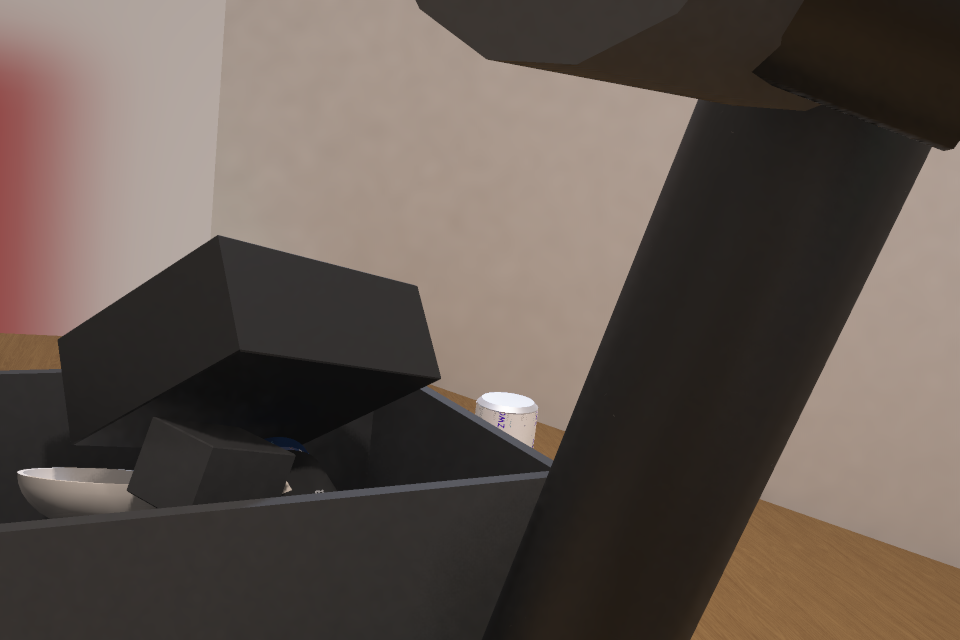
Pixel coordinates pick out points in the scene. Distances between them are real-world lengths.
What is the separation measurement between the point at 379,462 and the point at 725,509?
493mm

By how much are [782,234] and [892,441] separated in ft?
11.337

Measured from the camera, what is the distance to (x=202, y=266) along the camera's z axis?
551 millimetres

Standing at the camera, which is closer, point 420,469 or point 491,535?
point 491,535

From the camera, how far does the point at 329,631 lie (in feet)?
1.760

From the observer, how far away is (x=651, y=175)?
4010 millimetres

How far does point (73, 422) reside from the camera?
598 mm

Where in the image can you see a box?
(206, 465)

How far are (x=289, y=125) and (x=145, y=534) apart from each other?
5.140 m

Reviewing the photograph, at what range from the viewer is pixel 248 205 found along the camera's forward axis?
5695 millimetres

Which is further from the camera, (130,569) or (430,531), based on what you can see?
(430,531)

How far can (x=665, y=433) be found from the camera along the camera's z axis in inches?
12.86

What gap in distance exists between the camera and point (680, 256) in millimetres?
318

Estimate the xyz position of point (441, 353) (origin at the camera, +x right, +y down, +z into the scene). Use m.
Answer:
(-0.180, 0.156, 4.813)

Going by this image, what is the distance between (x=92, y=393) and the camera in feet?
1.941

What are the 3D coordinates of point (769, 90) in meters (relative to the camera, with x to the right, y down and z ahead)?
(0.064, -0.051, 0.230)

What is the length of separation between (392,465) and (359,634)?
9.57 inches

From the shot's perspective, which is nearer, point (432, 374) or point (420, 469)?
point (432, 374)
